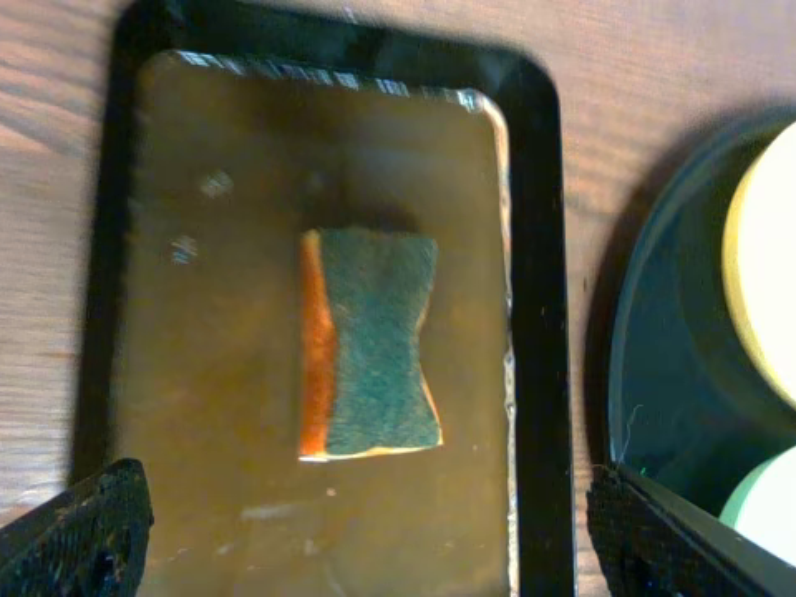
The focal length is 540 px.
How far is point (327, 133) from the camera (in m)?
0.246
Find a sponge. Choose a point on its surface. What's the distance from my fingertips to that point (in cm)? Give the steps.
Where the fingertips would meet: at (365, 490), depth: about 9.5 cm
Sponge: at (368, 267), depth: about 21.5 cm
Ahead = object depth - fingertip depth = 21.5 - 9.5 = 12.0 cm
Right of the fingertips: about 0.0 cm
Down from the fingertips: about -4.7 cm
Straight-line distance = sqrt(ahead^2 + right^2 + down^2) = sqrt(12.0^2 + 0.0^2 + (-4.7)^2) = 12.9 cm
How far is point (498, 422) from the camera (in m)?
0.249
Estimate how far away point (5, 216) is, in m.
0.210
